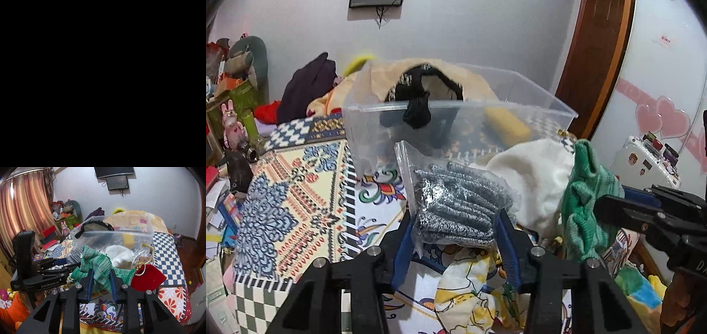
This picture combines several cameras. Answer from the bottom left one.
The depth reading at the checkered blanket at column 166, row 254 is 0.184 metres.
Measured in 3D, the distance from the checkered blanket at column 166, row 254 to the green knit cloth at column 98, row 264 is 0.219 metres.
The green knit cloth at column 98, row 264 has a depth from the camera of 0.109 metres.
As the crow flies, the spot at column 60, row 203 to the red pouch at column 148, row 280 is 2.220 metres.
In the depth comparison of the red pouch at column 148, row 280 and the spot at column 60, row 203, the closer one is the red pouch at column 148, row 280.
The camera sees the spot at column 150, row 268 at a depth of 0.141 metres.
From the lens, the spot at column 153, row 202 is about 1.035 metres away.
